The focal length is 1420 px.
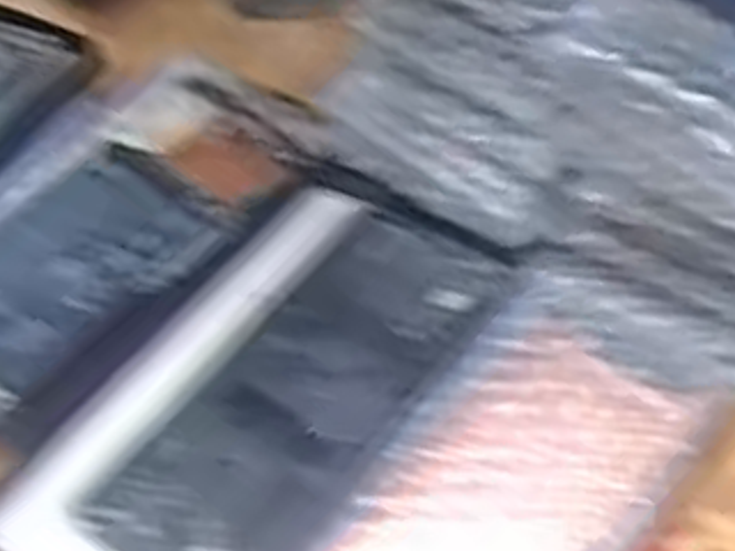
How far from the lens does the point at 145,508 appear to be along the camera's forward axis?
48.9cm

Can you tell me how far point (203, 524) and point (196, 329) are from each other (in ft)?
0.262

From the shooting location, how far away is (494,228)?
53.9 centimetres

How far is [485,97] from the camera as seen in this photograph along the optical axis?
510mm

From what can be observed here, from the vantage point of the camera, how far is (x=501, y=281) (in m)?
0.540

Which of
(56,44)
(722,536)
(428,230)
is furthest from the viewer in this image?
(56,44)

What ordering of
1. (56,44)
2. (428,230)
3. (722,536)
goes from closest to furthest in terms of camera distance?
(722,536)
(428,230)
(56,44)

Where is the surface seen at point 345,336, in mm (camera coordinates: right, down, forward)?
(-7, 22, 527)

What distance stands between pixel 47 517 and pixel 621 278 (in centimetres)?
21.4

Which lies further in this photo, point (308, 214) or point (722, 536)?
point (308, 214)

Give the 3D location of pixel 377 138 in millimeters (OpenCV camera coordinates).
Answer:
(5, -52, 555)

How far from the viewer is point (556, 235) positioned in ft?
1.734

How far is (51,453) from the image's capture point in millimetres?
505

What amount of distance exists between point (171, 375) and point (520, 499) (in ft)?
0.449

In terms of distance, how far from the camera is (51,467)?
498 mm

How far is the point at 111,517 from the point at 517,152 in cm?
18.7

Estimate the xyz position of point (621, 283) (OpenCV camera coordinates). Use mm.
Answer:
(93, 3, 517)

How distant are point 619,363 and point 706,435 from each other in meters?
0.040

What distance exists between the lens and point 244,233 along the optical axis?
0.564m

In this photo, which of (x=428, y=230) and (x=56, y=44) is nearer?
(x=428, y=230)

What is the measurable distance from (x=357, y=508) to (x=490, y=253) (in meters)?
0.127

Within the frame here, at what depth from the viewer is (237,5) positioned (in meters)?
0.687
